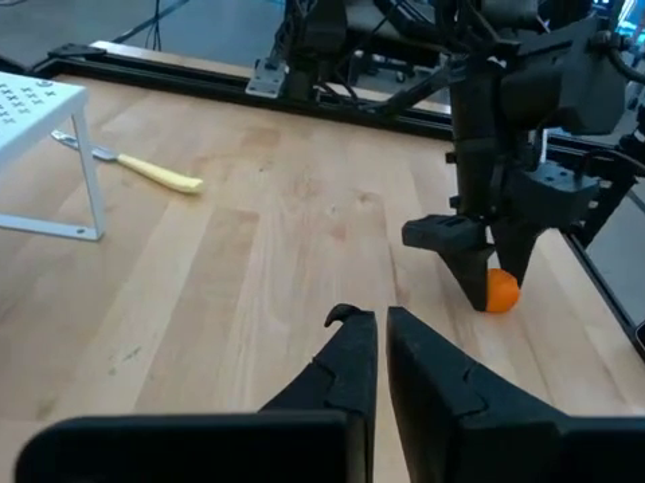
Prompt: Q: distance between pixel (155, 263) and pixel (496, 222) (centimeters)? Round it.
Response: Around 30 centimeters.

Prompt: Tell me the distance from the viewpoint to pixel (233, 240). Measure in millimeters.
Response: Around 426 millimeters.

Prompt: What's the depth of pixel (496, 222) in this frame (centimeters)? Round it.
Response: Around 38 centimeters.

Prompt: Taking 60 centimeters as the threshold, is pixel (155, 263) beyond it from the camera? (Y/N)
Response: N.

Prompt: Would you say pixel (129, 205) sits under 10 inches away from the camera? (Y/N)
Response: N.

